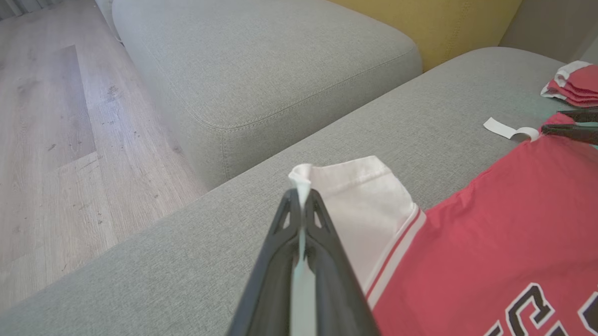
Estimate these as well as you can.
[request] What depth would a depth sensor at the camera report for the yellow backrest seen at 420,10 in cm? Leave out the unit.
[reply] 58.3
[request] Range to the spot at 138,297 in cm? Leave out the unit.
[reply] 19.7
[request] How far does the spot at 449,52 lie from the point of view of this shot in cm? Leave out the unit.
[reply] 59.8
[request] Depth-wise, the spot at 400,13 or the spot at 390,324: which comes first?
[reply] spot at 390,324
[request] camera to the spot at 393,8 distance pls
(Unit: cm) Leave out the unit.
[reply] 63.1
[request] the depth at the spot at 462,14 in cm? Leave out the unit.
[reply] 53.6
